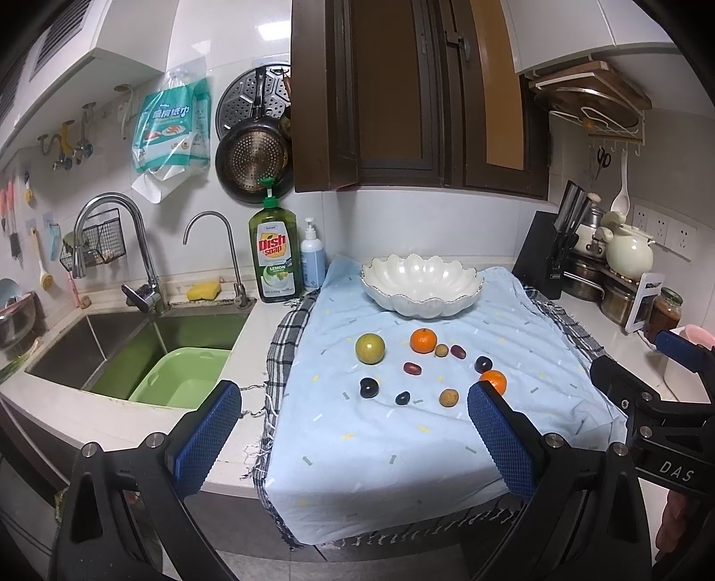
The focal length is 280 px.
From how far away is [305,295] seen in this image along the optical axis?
675 millimetres

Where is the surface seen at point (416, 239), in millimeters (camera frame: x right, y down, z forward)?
(171, -178, 735)

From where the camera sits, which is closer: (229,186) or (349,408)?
(349,408)

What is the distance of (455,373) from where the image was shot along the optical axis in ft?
1.342

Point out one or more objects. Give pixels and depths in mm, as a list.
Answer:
- green basin (179,378): 657 mm
- white scalloped bowl (422,284): 701 mm
- light blue cloth (402,429): 313 mm
- green apple (370,349): 424 mm
- sink (134,344): 551 mm

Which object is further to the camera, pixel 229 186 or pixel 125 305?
pixel 125 305

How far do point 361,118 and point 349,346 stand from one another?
0.676 metres

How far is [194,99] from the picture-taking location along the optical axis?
459 mm

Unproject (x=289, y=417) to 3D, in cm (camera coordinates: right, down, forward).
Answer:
(-8.6, 15.0, 33.7)

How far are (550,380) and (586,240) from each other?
0.518m

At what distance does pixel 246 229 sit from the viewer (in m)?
0.685

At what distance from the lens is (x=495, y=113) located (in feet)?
2.057

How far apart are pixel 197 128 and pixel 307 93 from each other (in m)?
0.388

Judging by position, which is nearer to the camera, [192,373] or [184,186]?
[184,186]

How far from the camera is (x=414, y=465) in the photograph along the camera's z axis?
266 millimetres

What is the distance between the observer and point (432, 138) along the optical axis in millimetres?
735

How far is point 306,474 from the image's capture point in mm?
261

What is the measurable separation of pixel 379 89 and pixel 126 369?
106.5 cm
